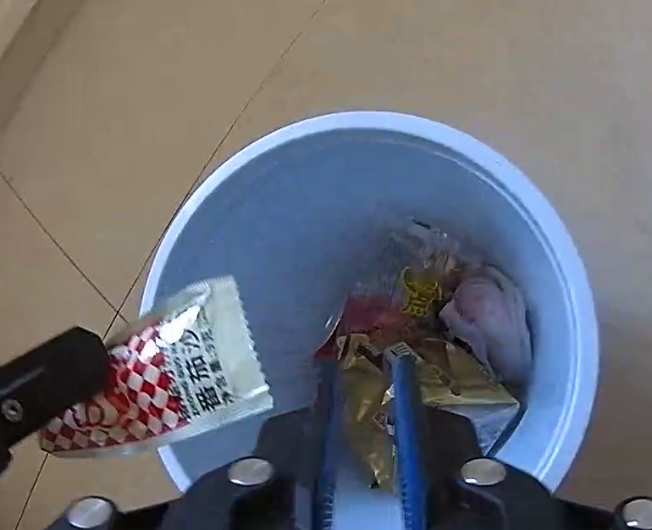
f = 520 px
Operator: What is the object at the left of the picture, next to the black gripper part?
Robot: A small condiment packet
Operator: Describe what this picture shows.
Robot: A black gripper is in front of an open round bin with crumpled wrappers inside, while a small sachet with a checkered pattern is held at the left over a tiled floor.
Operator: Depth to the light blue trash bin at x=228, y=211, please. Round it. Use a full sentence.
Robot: Measured from the camera, the light blue trash bin at x=228, y=211 is 11 inches away.
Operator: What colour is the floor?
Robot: The floor is tan.
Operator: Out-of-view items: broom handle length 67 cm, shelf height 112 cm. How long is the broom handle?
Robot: The broom handle is 67 cm long.
